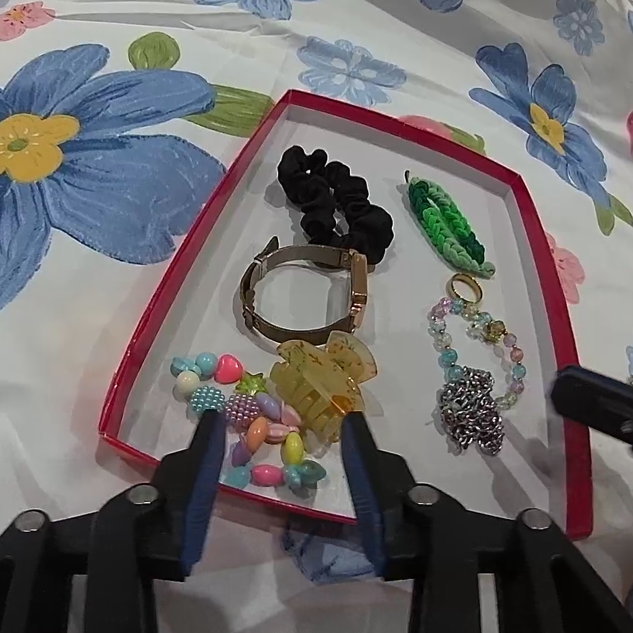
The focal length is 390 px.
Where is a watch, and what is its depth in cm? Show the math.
Pixel: (326, 257)
Opposite edges: (240, 284), (366, 303)
Apparent span = sqrt((366 - 240)**2 + (303 - 284)**2) = 127 px
True span ~ 5.9 cm
Distance from the camera = focal length * true span / apparent span = 390 * 5.9 / 127 = 18.1 cm
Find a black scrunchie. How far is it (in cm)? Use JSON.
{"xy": [319, 186], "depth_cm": 21.3}
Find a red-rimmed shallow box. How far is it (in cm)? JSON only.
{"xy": [193, 314], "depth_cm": 16.8}
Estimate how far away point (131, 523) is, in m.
0.068
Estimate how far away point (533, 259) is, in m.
0.235
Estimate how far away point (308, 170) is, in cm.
22.6
